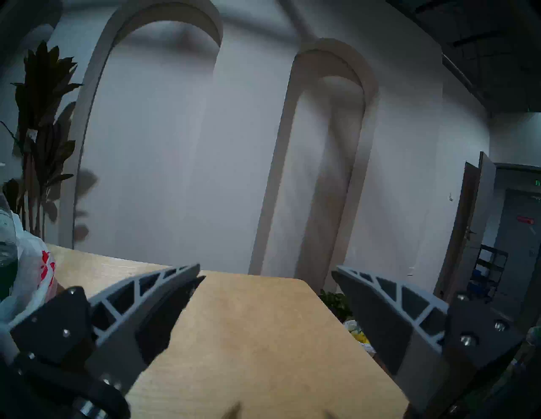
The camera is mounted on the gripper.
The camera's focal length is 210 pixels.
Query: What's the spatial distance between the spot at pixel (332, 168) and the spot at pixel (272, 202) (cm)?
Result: 62.6 centimeters
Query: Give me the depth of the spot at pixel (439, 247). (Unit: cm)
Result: 245.7 centimeters
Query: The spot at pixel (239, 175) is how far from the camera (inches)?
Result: 54.1 inches
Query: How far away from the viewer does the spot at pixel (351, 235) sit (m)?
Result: 1.701 meters
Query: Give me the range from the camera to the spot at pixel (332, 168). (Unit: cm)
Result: 179.1 centimeters
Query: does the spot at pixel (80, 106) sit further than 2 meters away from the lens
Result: No
